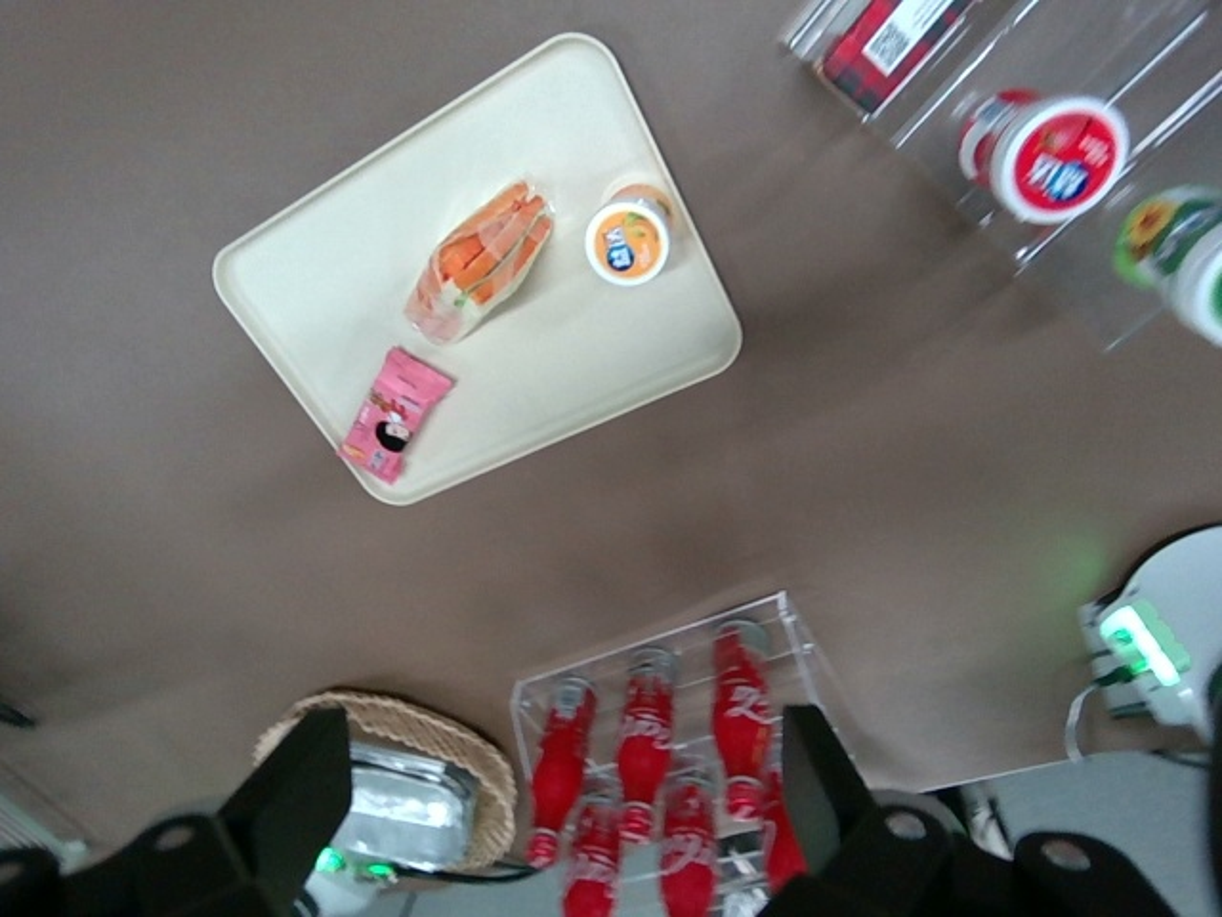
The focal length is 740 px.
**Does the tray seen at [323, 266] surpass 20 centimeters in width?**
Yes.

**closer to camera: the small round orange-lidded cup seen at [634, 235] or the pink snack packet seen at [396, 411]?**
It looks like the small round orange-lidded cup is nearer.

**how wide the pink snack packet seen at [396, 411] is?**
Best guess: 5 centimeters.

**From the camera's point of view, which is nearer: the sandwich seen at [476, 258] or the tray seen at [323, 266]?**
It's the sandwich.

